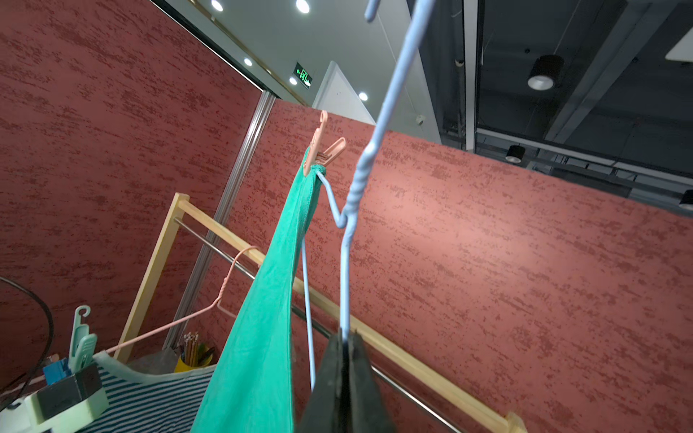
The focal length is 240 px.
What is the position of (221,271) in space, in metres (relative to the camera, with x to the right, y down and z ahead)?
(-0.431, 0.200, 0.868)

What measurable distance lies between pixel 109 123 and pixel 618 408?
1129 mm

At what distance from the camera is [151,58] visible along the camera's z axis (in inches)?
23.07

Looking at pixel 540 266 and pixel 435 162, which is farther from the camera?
pixel 435 162

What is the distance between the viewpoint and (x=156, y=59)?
59.4 cm

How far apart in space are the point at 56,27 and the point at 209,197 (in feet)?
1.570

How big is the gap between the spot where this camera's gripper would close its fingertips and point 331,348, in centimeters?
1.2

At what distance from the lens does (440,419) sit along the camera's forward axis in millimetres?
277

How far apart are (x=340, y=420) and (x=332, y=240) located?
0.603 metres

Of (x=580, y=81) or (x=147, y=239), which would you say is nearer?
(x=147, y=239)

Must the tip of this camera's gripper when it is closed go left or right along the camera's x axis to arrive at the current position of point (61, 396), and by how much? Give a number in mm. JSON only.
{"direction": "left", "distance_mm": 249}

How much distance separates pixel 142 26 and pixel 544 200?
3.079 ft

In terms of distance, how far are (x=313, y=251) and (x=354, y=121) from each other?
1.199 ft

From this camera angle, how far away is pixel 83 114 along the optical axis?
1.738ft

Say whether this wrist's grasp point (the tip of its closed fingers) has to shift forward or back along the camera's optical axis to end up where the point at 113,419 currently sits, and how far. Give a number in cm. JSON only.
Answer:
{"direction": "forward", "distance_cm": 21.9}

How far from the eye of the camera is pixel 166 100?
2.101 feet

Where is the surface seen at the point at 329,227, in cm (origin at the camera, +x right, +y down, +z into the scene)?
(-3.6, 4.1, 68.1)

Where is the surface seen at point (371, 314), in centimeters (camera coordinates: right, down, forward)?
(7.1, 23.3, 59.4)

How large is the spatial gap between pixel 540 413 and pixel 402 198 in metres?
0.454

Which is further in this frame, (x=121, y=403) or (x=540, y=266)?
(x=540, y=266)

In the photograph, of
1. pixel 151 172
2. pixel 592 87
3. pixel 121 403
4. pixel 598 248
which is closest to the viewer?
pixel 121 403

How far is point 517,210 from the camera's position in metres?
0.493

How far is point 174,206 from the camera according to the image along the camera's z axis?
462mm

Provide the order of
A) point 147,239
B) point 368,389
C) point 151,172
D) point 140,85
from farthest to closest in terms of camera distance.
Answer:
point 147,239
point 151,172
point 140,85
point 368,389

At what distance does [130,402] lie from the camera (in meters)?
0.323

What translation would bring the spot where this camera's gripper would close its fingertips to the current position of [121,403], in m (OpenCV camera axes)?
(-0.288, 0.182, 0.220)

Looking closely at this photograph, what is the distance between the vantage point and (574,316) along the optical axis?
43.4 cm
